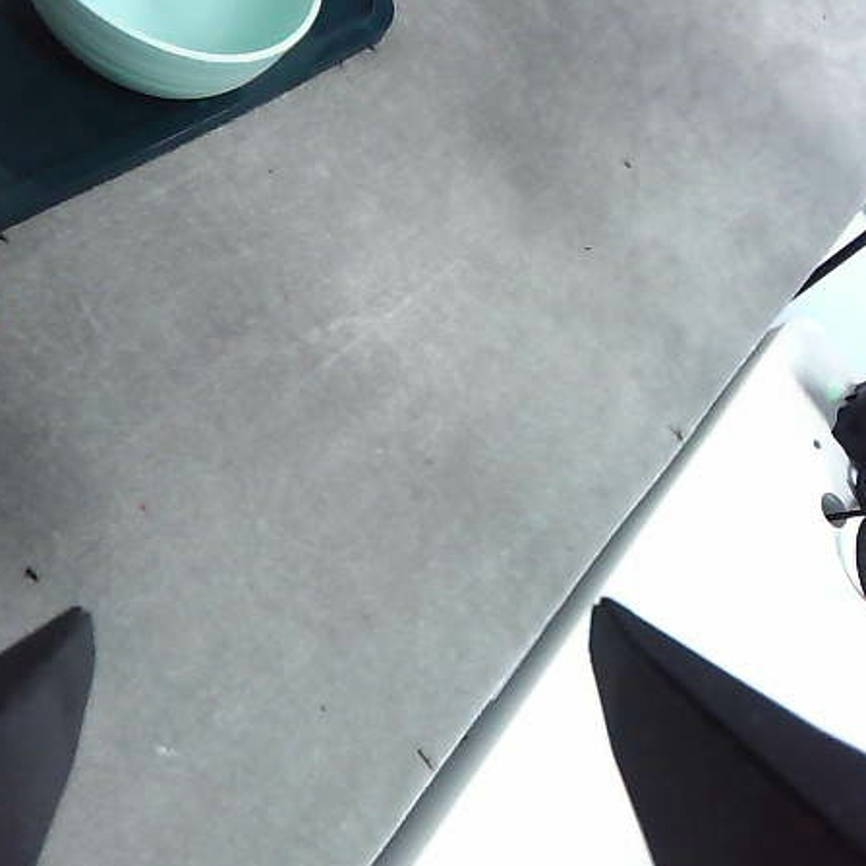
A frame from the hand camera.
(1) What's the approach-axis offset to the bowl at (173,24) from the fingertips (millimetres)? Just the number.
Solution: 311
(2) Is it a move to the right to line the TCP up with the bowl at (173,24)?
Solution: No
